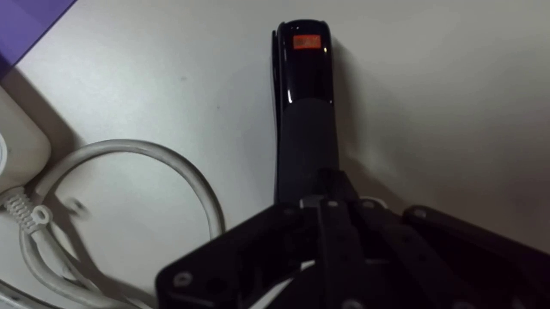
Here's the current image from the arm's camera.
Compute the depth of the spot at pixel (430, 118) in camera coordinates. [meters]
0.224 m
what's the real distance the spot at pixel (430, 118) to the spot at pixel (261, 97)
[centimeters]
12.1 cm
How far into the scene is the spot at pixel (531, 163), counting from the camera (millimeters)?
229 mm
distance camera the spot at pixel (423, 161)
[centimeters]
22.6 cm
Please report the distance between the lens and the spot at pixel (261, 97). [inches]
8.5 in
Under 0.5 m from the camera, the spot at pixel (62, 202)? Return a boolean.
true
